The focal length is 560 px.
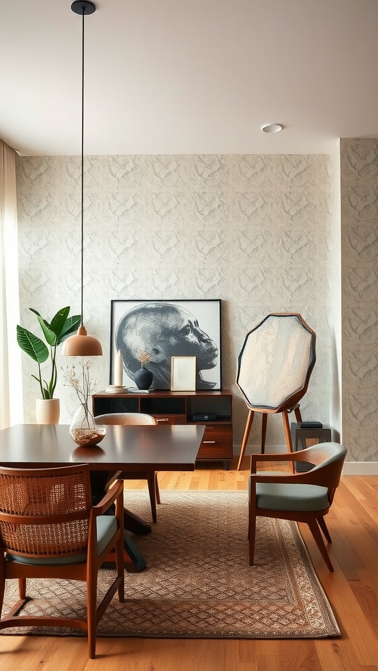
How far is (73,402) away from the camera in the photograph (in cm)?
580

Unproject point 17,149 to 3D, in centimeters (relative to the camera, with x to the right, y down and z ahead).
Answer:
(-173, -188, 562)

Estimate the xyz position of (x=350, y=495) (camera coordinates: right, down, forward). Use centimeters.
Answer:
(129, 128, 446)

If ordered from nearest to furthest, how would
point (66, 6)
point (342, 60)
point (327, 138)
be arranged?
point (66, 6) < point (342, 60) < point (327, 138)

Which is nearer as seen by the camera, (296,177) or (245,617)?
(245,617)

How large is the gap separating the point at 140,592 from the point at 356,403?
3099mm

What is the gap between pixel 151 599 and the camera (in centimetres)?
266

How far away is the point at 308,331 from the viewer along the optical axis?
5.08m

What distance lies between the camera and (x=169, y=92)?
13.8 ft

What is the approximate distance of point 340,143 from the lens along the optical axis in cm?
521

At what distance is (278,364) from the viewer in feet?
16.8

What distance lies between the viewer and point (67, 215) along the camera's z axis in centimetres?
583

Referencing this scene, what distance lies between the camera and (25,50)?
11.7 ft

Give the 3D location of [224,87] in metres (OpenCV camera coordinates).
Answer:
(0.26, -1.84, 4.11)

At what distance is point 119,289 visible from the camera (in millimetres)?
5812

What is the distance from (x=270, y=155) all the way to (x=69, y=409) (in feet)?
11.1

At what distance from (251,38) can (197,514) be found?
10.4 feet

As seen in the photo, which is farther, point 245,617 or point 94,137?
point 94,137

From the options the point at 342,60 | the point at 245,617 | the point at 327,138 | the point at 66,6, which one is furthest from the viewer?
the point at 327,138

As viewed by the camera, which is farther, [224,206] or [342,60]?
[224,206]

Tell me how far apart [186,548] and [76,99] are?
3.39 m

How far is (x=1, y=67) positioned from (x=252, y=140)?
2414mm

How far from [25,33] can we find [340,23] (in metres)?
1.89
